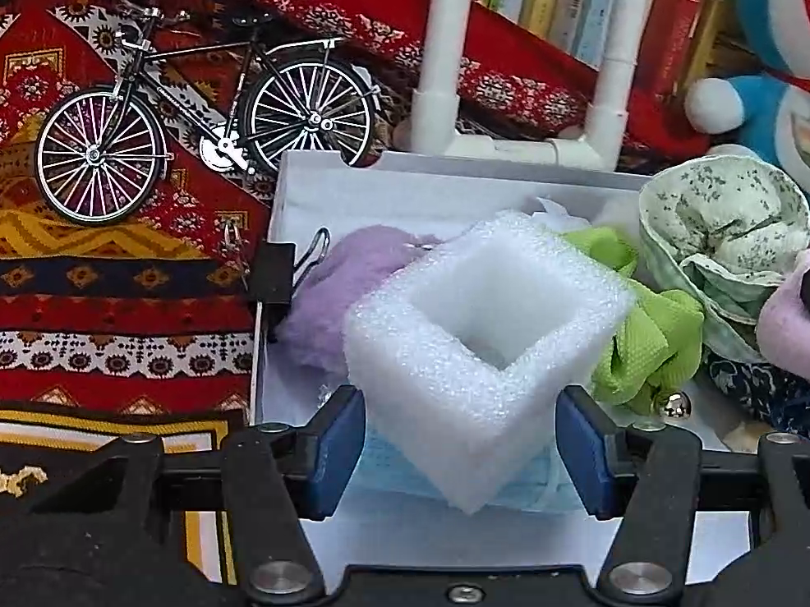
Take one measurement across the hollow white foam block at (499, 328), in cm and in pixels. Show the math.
Actual size ~ 6.9 cm
Opposite edges: (388, 440), (577, 251)
Size in pixels = sqrt((577 - 388)**2 + (440 - 251)**2) = 267 px
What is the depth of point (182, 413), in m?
0.187
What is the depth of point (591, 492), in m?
0.101
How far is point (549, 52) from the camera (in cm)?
37.0
